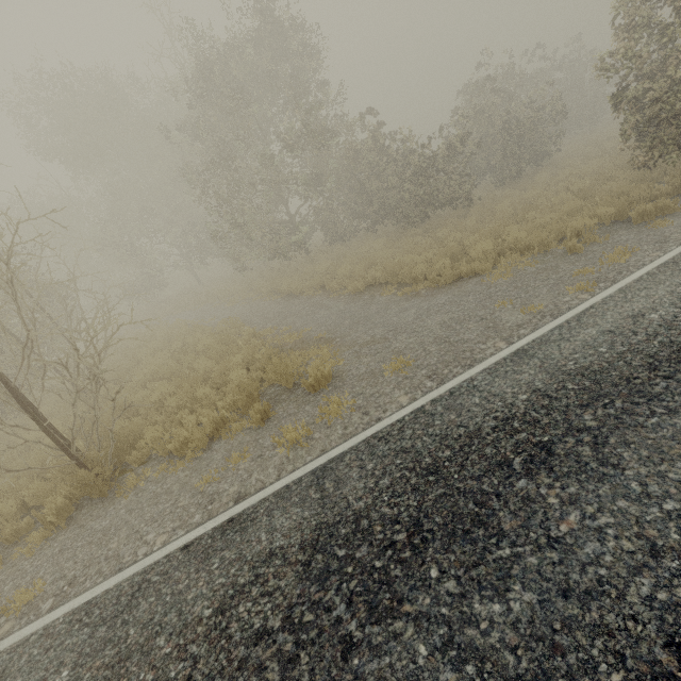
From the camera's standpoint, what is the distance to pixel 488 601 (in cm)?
251

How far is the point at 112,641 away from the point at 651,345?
6880mm

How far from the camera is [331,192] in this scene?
18.6 m

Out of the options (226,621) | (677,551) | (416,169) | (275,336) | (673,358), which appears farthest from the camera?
(416,169)

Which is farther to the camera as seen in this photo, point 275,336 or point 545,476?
point 275,336

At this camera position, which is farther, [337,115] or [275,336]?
[337,115]

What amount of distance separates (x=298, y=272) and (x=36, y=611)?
53.7ft

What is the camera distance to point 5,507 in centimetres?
612

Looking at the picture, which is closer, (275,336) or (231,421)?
(231,421)

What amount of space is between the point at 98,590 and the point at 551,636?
4781 millimetres

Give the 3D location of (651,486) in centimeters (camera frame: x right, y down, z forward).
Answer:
(256, 121, 280)

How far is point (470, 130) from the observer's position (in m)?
19.3

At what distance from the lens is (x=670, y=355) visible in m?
4.00

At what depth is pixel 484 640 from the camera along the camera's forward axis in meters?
2.33

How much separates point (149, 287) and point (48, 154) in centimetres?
961

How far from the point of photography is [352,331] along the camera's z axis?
938 centimetres

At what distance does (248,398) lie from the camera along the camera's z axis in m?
6.64

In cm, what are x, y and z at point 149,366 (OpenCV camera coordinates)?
(-633, 86, 1128)

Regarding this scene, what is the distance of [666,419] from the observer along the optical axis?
328 centimetres

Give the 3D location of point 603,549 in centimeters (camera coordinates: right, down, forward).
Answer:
(197, 156, 254)

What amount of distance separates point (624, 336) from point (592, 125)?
109 feet

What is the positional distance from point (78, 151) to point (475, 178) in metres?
25.2

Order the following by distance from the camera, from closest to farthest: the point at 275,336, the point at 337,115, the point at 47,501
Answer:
1. the point at 47,501
2. the point at 275,336
3. the point at 337,115
